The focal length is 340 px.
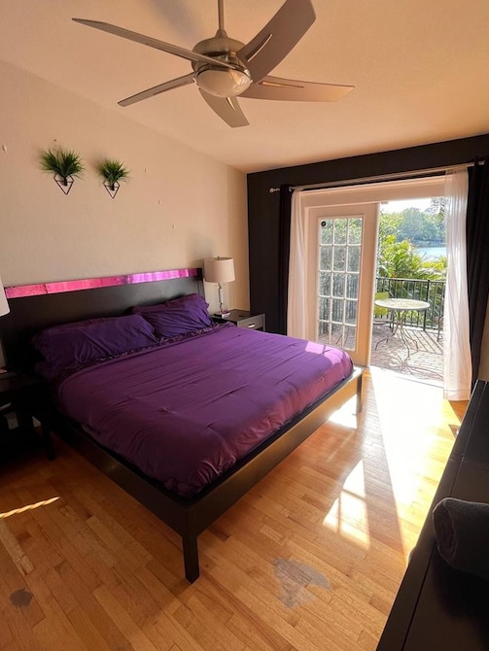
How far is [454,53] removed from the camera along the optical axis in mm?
1762

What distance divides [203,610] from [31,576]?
82 cm

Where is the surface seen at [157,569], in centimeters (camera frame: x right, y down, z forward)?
(-40, 113, 158)

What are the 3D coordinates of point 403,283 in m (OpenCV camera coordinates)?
(2.62, -0.69, 5.37)

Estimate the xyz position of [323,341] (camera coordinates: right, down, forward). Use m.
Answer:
(1.01, 0.20, 4.21)

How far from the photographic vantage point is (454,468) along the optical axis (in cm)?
108

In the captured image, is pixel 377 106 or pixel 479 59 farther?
pixel 377 106

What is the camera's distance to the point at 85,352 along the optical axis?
2.59 m

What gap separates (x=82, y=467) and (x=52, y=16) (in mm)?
2706

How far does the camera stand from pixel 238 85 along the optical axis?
1387mm

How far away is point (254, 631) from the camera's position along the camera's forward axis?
131 cm

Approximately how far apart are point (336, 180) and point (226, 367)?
2.49 m

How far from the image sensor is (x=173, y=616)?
4.53ft

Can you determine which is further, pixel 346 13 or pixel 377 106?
pixel 377 106

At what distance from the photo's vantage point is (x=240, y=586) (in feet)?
4.85

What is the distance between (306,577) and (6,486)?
190 centimetres

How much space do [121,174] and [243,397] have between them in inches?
91.7

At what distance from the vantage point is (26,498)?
2061 mm

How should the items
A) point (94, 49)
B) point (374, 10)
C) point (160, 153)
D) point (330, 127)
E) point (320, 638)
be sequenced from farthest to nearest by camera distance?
1. point (160, 153)
2. point (330, 127)
3. point (94, 49)
4. point (374, 10)
5. point (320, 638)

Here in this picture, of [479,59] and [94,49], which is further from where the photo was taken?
[94,49]

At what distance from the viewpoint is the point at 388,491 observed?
77.9 inches

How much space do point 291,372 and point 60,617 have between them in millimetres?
1598

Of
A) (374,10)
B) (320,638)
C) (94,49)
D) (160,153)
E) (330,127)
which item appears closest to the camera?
(320,638)
